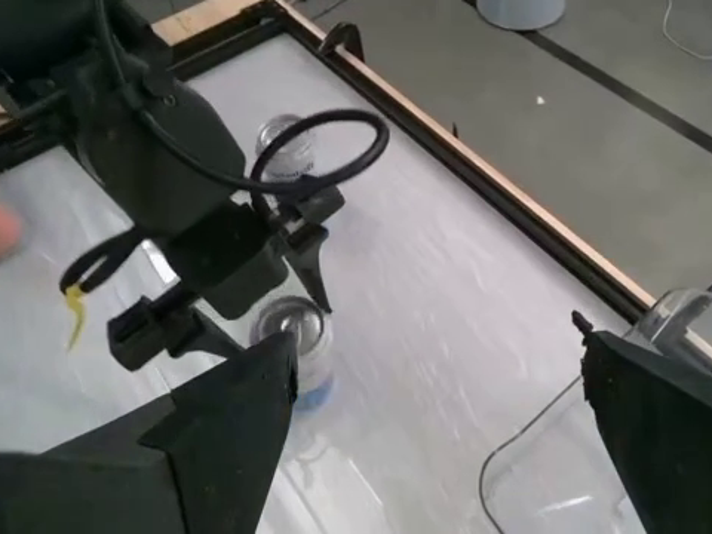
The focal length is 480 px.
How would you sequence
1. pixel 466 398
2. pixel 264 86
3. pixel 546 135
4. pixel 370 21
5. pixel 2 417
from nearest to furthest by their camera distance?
1. pixel 466 398
2. pixel 2 417
3. pixel 264 86
4. pixel 546 135
5. pixel 370 21

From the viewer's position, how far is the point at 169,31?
0.841 meters

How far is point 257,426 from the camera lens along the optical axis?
3.33 inches

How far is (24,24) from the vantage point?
0.228 m

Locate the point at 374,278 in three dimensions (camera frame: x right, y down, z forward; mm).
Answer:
(23, 13, 549)

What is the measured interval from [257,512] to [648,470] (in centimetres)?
6.9

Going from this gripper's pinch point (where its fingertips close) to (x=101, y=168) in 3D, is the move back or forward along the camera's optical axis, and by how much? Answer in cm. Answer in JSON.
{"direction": "forward", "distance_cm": 11.7}

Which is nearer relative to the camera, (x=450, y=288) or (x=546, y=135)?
(x=450, y=288)

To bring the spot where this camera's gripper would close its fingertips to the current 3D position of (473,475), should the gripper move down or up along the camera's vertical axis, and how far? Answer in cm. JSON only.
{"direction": "down", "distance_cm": 17.1}

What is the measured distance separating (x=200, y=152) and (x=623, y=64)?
2.245 m

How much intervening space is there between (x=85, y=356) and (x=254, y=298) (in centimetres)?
34.7

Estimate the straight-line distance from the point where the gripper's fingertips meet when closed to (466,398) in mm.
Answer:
384

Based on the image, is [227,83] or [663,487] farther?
[227,83]

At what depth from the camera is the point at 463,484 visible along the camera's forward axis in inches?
16.73

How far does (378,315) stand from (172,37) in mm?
627

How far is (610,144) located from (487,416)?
1632 mm

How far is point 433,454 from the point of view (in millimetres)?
442

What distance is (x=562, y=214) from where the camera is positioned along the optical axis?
1.584 m

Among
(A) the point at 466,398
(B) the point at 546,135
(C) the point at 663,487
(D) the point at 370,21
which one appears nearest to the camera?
(C) the point at 663,487

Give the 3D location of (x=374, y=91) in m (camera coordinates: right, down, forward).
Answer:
(0.029, -0.256, 0.701)

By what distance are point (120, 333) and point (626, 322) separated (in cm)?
46.1

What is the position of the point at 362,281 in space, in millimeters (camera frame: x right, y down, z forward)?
(9, 16, 548)

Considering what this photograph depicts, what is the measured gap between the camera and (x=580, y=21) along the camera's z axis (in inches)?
83.83

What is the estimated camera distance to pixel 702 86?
1819 mm

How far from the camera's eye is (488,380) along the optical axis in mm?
470

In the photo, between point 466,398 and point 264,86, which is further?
point 264,86

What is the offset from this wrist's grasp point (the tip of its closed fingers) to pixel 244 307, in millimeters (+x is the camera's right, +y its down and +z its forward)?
(-87, 6, 188)
